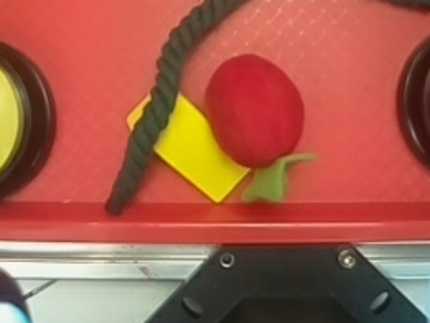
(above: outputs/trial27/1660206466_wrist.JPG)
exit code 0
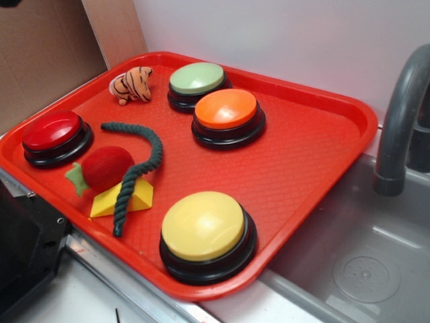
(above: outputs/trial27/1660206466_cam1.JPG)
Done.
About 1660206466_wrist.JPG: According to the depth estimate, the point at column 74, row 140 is 0.287 metres from the camera.
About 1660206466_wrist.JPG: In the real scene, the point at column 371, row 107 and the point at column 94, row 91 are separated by 0.145 metres, point to point.
